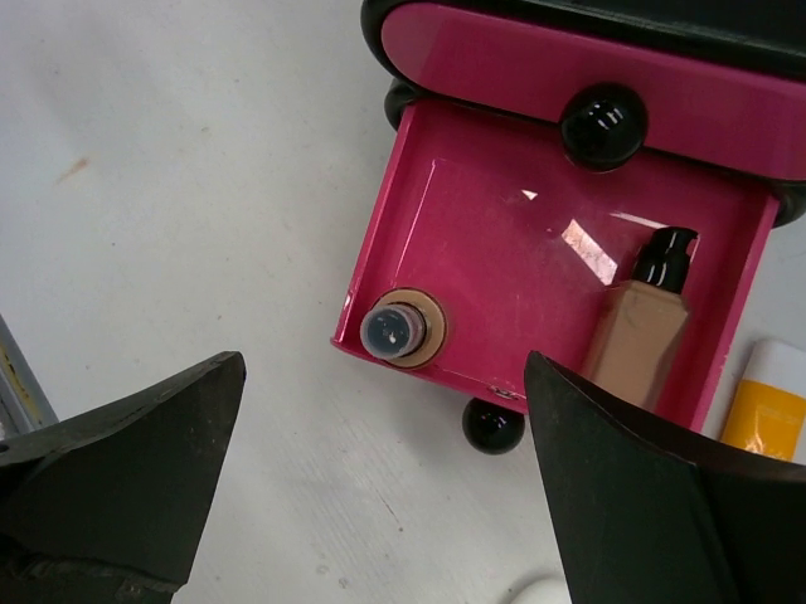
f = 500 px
The orange tube, left of the hand or right of it? right
If we only count the gripper's forward direction, how far is the black knob from the fingertips (cm)? Number only. 7.3
By how much should the gripper move forward to bring its tips level with the orange tube (cm)? Number only. 5.1
